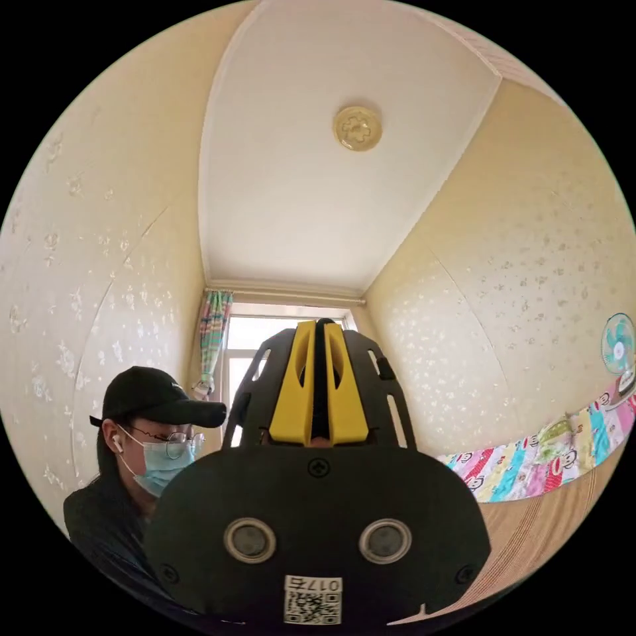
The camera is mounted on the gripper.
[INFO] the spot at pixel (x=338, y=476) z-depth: 4.3 centimeters
